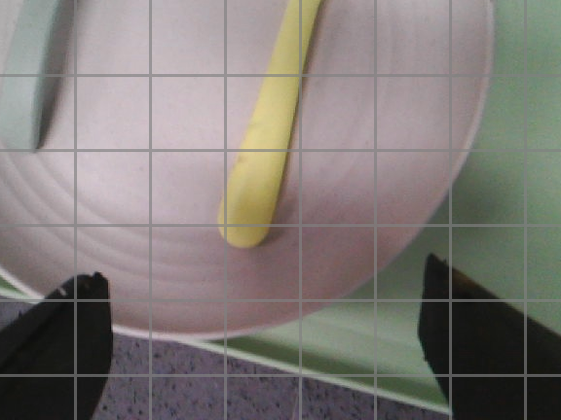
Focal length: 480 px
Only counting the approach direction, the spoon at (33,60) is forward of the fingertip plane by 10.0 centimeters.
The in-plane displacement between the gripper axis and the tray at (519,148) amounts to 11.1 centimeters to the right and 0.9 centimeters up.
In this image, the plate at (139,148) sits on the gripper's left.
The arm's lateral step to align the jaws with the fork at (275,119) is 0.6 centimeters to the right.
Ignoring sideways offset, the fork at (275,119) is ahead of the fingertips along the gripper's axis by 9.8 centimeters.
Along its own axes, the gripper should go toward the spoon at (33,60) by 9.2 centimeters to the left and 4.6 centimeters up.
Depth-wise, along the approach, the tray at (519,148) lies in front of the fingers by 10.2 centimeters.
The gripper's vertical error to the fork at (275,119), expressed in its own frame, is 2.3 centimeters up.
